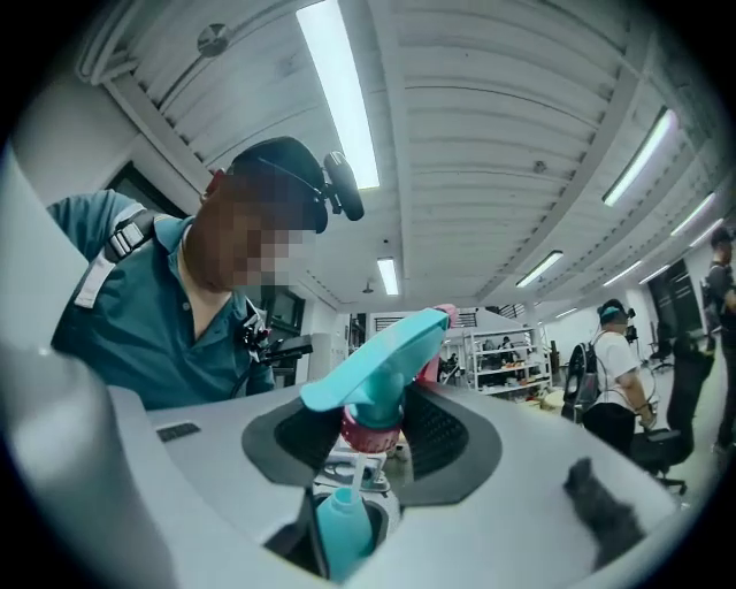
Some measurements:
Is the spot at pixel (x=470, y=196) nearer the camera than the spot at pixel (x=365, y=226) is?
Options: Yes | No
Yes
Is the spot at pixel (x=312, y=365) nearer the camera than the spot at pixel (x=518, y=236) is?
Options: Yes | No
No
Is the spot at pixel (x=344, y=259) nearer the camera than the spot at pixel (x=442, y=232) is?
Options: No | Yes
No
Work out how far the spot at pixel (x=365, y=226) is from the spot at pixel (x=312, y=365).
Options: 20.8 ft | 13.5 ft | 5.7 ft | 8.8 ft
8.8 ft
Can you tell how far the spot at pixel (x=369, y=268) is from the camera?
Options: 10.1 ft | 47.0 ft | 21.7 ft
10.1 ft
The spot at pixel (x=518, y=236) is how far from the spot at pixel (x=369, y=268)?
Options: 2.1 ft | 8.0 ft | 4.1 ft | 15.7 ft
8.0 ft
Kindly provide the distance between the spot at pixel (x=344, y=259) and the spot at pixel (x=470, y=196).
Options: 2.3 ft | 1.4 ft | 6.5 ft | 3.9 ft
6.5 ft
